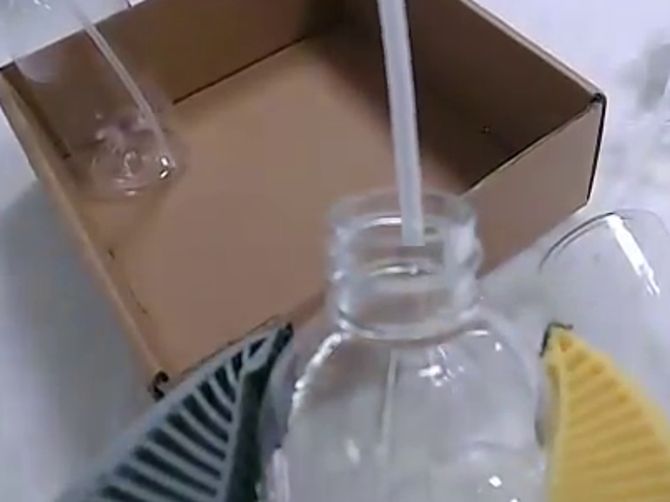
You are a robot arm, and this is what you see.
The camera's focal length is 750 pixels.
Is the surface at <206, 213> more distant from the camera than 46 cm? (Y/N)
N.
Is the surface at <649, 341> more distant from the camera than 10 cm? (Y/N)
Y.
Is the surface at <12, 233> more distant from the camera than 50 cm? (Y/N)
N.
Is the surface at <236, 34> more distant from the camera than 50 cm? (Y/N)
N.
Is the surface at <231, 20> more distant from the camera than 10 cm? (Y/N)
Y.
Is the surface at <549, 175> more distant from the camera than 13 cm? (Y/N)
Y.
